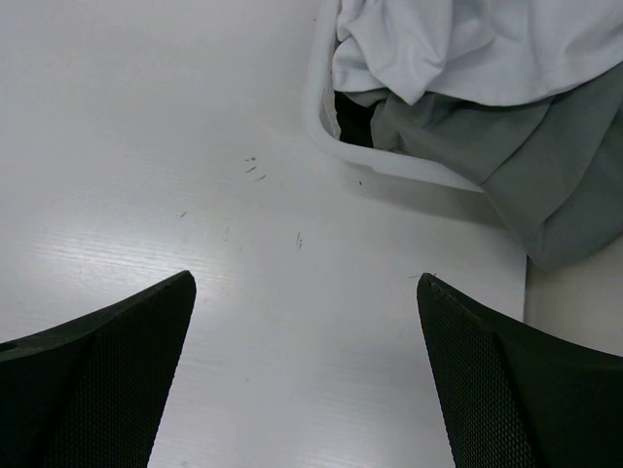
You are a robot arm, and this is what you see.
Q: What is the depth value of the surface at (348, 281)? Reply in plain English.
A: In this image, the depth of the surface at (348, 281) is roughly 0.375 meters.
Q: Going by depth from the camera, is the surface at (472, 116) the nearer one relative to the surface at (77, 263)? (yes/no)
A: yes
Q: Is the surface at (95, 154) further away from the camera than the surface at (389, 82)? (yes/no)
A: yes
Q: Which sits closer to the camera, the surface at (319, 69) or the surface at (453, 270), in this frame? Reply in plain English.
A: Looking at the surface at (319, 69) and the surface at (453, 270), the camera sits closer to the surface at (319, 69).
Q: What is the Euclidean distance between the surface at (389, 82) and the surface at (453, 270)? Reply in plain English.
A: The distance from the surface at (389, 82) to the surface at (453, 270) is 0.199 meters.
